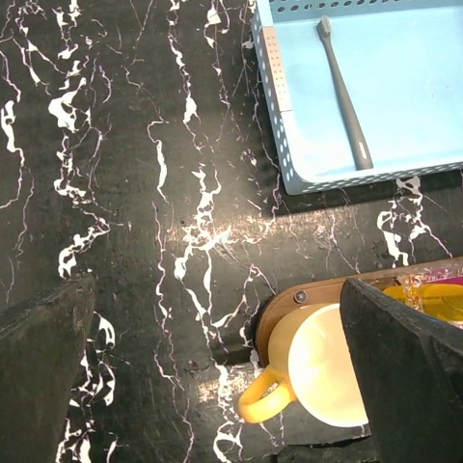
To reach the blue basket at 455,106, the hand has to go right.
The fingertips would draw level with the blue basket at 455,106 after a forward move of 12.7 inches.
